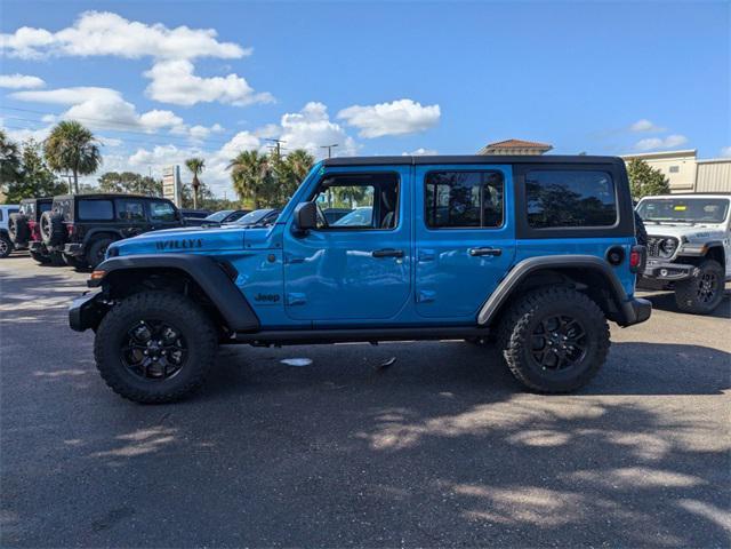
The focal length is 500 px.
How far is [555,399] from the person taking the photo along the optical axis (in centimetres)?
412

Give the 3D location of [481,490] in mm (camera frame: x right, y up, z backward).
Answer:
(647, -1201, -2783)

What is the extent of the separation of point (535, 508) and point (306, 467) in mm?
1319

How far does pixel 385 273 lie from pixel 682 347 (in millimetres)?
3887

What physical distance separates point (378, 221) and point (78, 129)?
32568 mm

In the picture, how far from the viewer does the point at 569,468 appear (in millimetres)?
3014

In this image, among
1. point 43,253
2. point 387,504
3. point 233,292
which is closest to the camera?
point 387,504

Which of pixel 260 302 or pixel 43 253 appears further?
pixel 43 253

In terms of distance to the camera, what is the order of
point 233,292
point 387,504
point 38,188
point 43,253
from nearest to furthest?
point 387,504, point 233,292, point 43,253, point 38,188

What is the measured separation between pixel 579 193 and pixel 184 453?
368 centimetres

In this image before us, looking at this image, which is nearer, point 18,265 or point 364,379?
point 364,379

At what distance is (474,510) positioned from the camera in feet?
8.52

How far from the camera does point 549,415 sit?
379 centimetres

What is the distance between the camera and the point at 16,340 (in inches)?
235

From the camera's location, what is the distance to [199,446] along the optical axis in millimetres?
3320

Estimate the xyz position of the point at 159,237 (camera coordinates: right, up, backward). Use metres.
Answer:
(-1.70, 0.31, -4.12)

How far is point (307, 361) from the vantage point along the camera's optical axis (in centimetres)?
512

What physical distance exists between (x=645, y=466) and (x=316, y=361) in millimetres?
3047

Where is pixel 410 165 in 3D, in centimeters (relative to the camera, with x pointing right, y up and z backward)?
(37, 91, -414)

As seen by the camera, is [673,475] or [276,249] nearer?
[673,475]

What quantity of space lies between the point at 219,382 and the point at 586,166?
376cm

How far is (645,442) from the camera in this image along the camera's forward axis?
3.36 metres

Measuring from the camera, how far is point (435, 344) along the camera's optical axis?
5.79m
